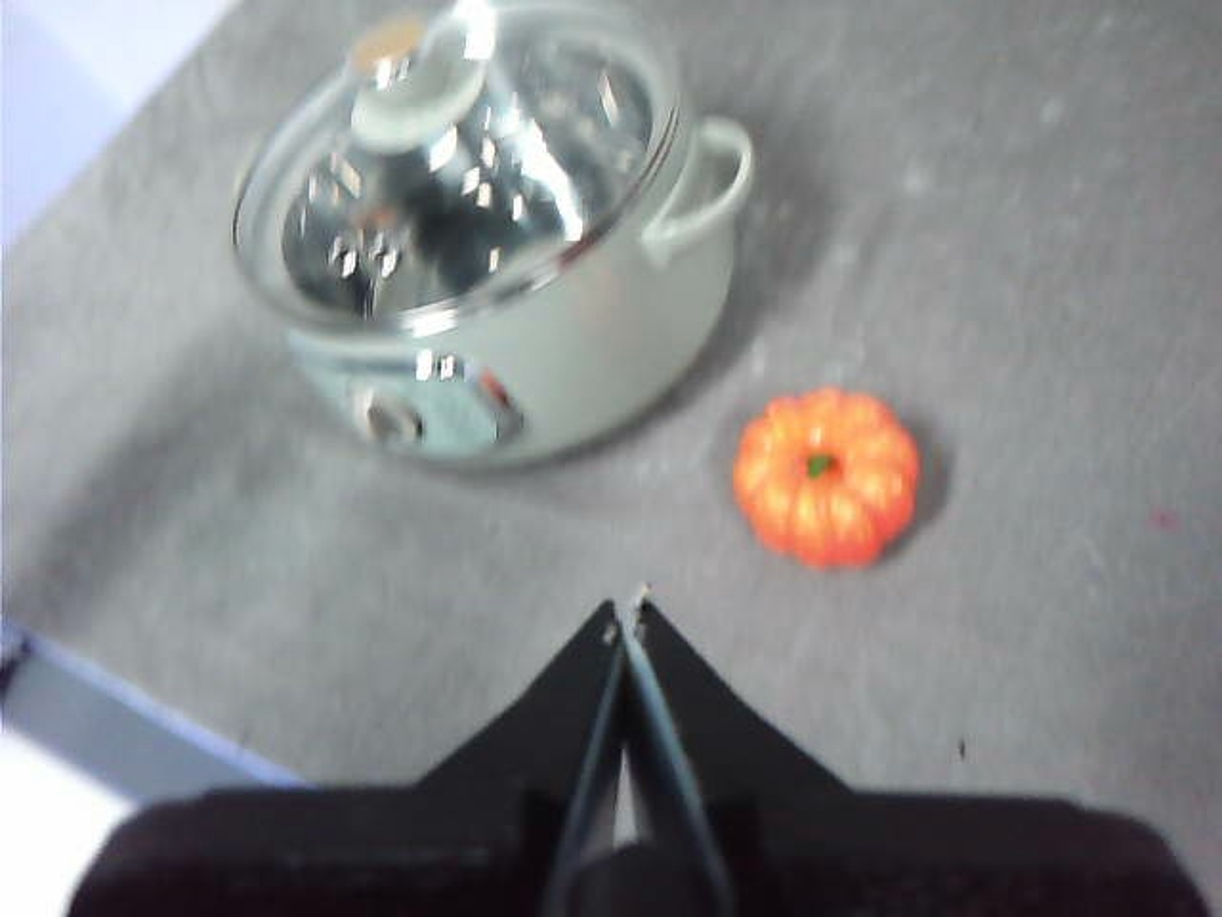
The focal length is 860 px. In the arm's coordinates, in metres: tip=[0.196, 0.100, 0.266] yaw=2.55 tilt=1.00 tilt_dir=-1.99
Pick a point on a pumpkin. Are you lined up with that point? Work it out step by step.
Pumpkin: pixel (825, 476)
Spot straight below the gripper: (789, 887)
Error right in the image ≈ 0.037 m
Error up in the image ≈ 0.151 m
Image right, in the arm's axes = (cos(yaw), sin(yaw)) = (cos(2.55), sin(2.55)) = (-0.830, 0.558)
Image up, in the arm's axes = (-sin(yaw), cos(yaw)) = (-0.558, -0.830)
Move = error right × image right + error up × image up = 0.037 × (-0.830, 0.558) + 0.151 × (-0.558, -0.830) = (-0.115, -0.105) m
Goal = tip + move = (0.196, 0.100) + (-0.115, -0.105) = (0.081, -0.005) m
Distance to move = √((-0.115)² + (-0.105)²) = 0.156 m
Lined up (within 0.02 m)? 0.156 ≥ 0.02, so no
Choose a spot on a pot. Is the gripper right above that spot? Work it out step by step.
Pot: pixel (575, 344)
Spot straight below the gripper: (789, 887)
Error right in the image ≈ -0.066 m
Error up in the image ≈ 0.211 m
Image right, in the arm's axes = (cos(yaw), sin(yaw)) = (cos(2.55), sin(2.55)) = (-0.830, 0.558)
Image up, in the arm's axes = (-sin(yaw), cos(yaw)) = (-0.558, -0.830)
Move = error right × image right + error up × image up = -0.066 × (-0.830, 0.558) + 0.211 × (-0.558, -0.830) = (-0.063, -0.212) m
Goal = tip + move = (0.196, 0.100) + (-0.063, -0.212) = (0.133, -0.112) m
Distance to move = √((-0.063)² + (-0.212)²) = 0.221 m
Lined up (within 0.02 m)? 0.221 ≥ 0.02, so no
